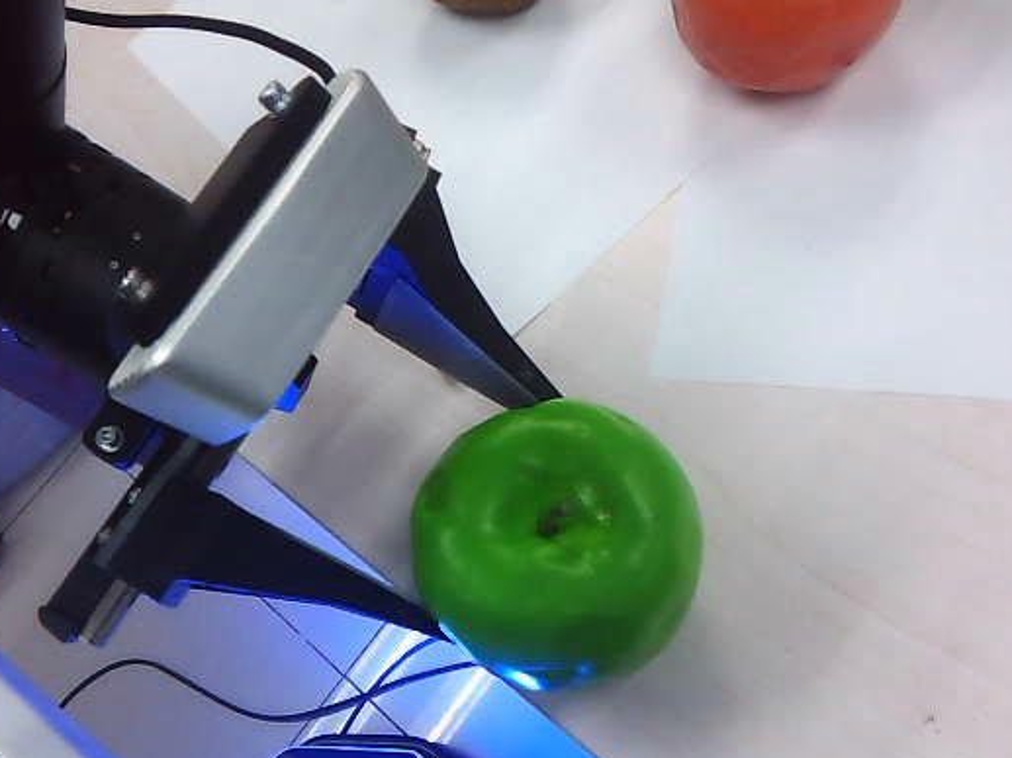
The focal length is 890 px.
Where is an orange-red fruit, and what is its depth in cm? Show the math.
Position in the image: (783, 28)
Opposite edges: (682, 40), (877, 40)
Size in pixels = 877 - 682 = 195 px
True size ≈ 6.3 cm
Distance from the camera = focal length · true size / size in pixels = 890 · 6.3 / 195 = 28.8 cm
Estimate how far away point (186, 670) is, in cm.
122.2
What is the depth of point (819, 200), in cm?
30.7
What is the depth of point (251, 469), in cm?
36.2
